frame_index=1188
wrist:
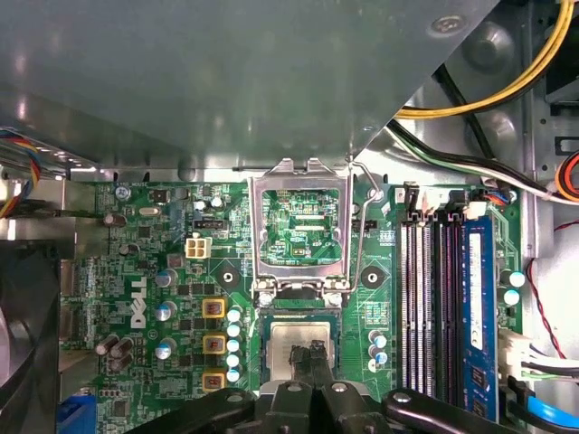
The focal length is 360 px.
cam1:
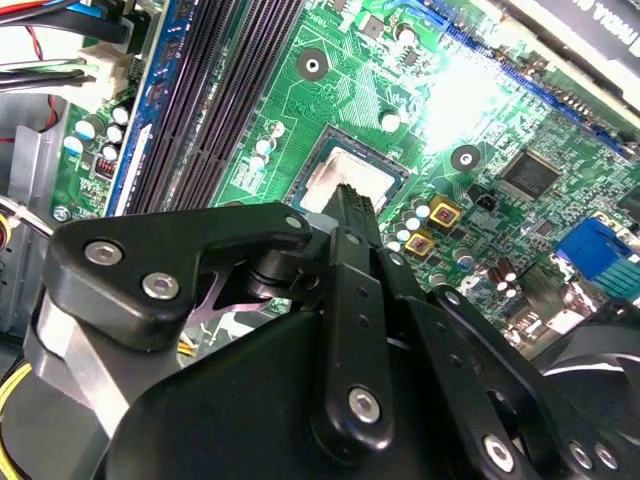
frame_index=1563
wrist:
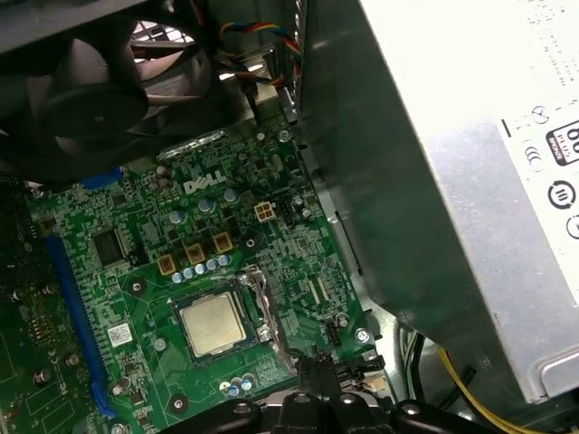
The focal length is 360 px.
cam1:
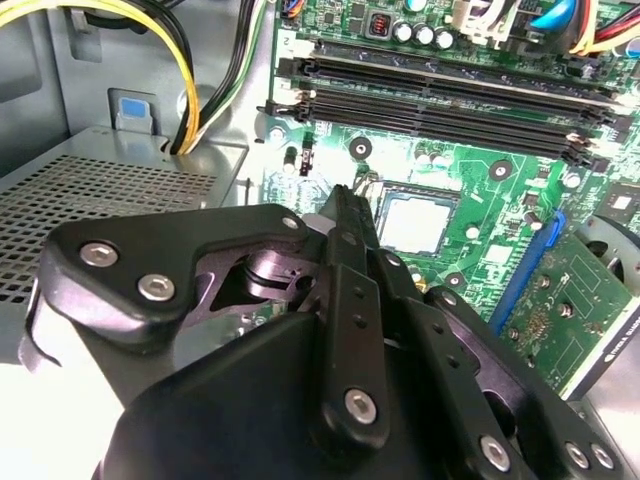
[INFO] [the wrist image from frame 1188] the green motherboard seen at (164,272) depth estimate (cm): 18
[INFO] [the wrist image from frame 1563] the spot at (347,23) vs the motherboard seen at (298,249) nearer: spot at (347,23)
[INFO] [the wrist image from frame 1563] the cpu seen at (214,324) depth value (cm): 21
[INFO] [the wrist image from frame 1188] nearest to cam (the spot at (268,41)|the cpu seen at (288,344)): spot at (268,41)
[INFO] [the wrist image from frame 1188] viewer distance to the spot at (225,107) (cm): 10
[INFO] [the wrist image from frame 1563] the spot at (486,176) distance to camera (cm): 8
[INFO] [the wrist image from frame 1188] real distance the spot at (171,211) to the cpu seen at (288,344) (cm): 9
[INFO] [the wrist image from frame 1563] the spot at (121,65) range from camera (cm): 12
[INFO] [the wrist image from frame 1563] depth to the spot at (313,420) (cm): 9
